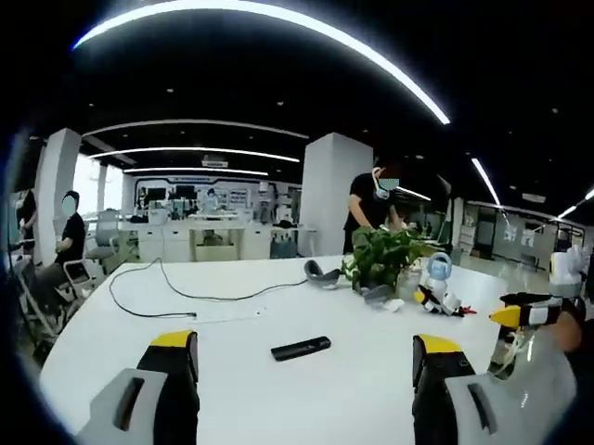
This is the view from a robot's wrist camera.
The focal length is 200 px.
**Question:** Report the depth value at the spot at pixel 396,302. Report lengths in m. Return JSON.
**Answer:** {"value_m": 0.62}

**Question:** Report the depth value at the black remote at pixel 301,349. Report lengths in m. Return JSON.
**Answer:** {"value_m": 0.40}

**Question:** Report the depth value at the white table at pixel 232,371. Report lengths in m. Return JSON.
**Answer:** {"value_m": 0.31}

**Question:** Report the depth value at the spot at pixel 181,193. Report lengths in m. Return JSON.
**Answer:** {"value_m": 3.39}

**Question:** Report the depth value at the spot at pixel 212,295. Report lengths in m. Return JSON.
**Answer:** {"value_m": 0.63}

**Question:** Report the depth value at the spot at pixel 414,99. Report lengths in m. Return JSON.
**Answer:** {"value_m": 1.87}

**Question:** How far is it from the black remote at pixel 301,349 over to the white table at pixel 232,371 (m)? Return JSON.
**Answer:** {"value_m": 0.17}

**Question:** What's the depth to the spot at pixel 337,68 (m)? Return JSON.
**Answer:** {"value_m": 1.63}

